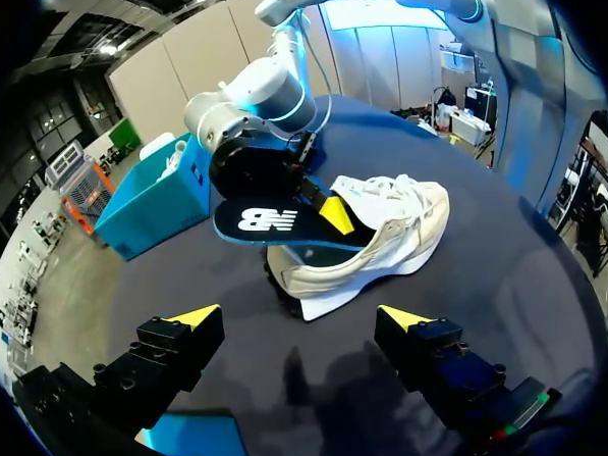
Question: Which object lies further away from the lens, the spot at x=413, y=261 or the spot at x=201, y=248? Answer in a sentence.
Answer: The spot at x=201, y=248 is farther.

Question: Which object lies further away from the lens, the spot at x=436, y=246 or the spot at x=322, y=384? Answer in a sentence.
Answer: The spot at x=436, y=246 is farther.

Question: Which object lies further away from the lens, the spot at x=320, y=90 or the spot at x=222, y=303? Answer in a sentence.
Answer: The spot at x=320, y=90 is farther.

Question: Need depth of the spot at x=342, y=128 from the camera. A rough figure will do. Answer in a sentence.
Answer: The camera is 619mm from the spot at x=342, y=128.

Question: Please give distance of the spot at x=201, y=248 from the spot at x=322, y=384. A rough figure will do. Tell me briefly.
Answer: About 337mm.

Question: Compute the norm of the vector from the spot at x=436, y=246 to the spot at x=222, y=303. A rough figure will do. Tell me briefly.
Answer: Roughly 340mm in a straight line.

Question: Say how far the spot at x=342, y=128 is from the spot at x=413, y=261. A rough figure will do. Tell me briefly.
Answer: Around 512mm, point to point.

